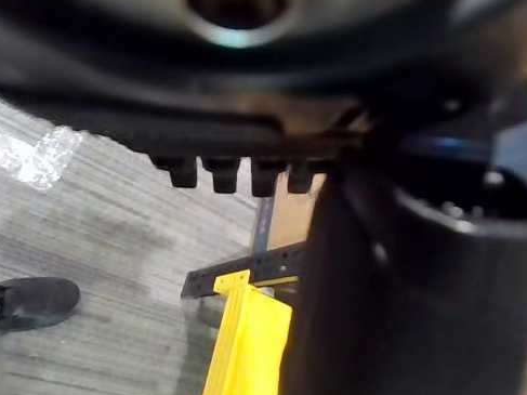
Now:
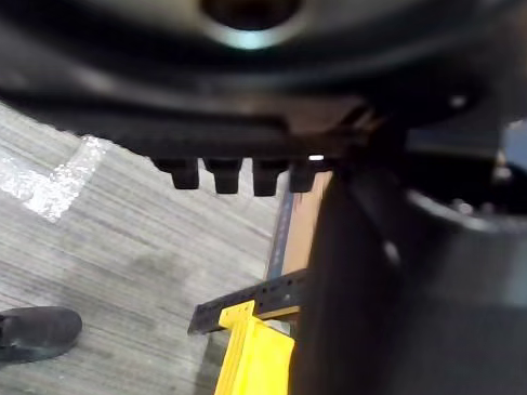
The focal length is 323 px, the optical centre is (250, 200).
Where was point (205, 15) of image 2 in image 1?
moved
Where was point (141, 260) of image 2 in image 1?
[133, 230]
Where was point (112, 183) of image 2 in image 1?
[100, 154]
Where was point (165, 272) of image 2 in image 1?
[157, 241]
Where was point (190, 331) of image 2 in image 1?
[183, 296]
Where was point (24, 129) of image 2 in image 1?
hidden
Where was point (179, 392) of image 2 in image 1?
[173, 350]
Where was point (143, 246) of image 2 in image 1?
[135, 216]
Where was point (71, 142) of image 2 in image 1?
hidden
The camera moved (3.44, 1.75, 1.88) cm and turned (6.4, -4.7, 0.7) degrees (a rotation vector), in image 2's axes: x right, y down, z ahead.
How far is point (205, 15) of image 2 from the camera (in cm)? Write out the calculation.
Same point in image 1: it moved, so can't triangulate
Depth ≈ 4.5 cm
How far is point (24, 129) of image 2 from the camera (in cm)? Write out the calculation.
Same point in image 1: hidden, so can't triangulate
Depth ≈ 57.9 cm
